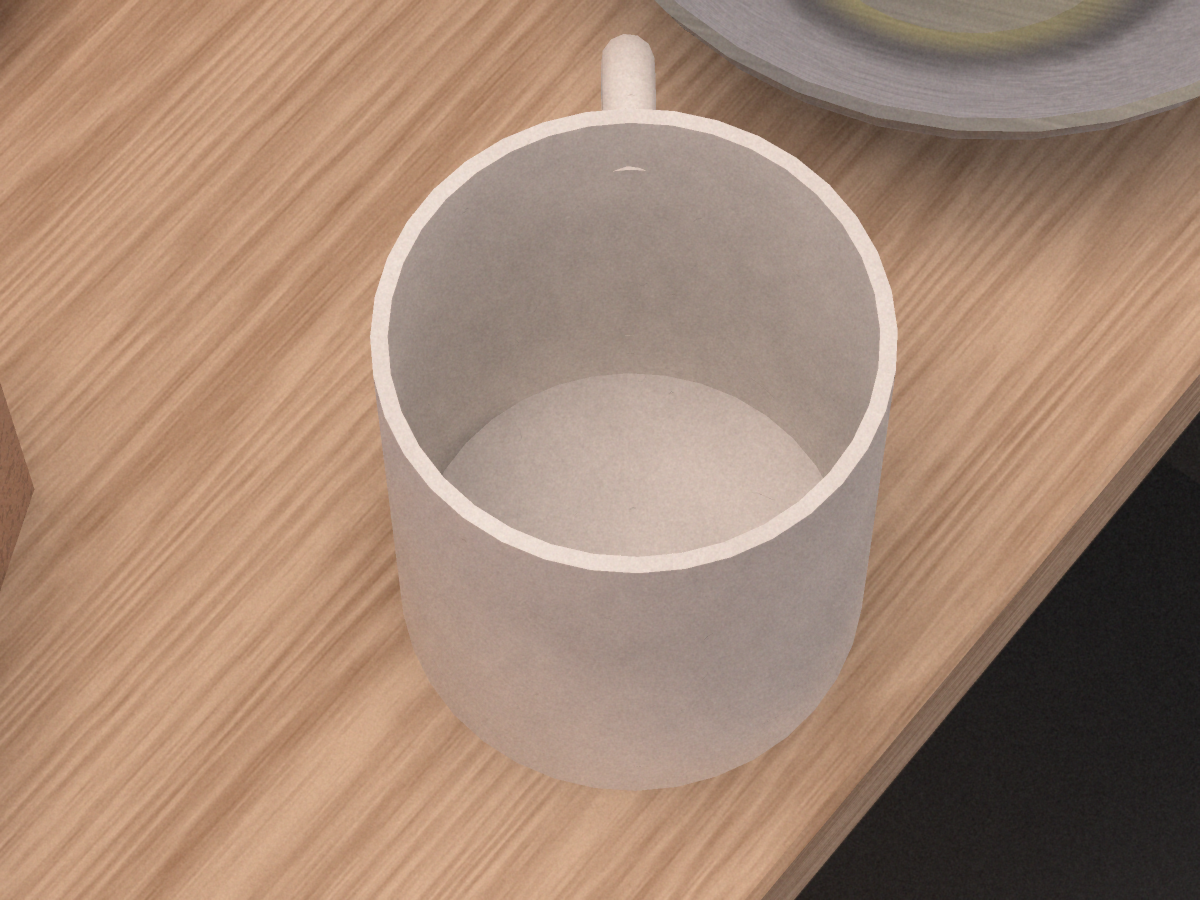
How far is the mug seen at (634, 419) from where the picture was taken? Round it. 74 centimeters.
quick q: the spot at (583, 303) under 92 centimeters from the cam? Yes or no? Yes.
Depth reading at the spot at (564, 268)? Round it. 70 centimeters.
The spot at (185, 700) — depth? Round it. 71 centimeters.
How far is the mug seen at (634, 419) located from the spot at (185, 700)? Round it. 10 centimeters.
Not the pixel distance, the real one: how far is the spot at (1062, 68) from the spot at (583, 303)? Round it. 12 centimeters.
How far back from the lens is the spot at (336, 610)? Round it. 72 centimeters.
